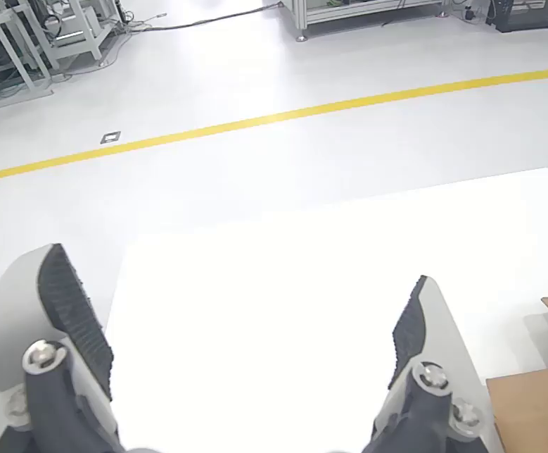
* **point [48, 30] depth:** 3.1 meters
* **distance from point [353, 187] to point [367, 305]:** 1.2 meters
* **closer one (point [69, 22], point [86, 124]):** point [86, 124]
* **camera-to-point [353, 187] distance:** 1.5 meters
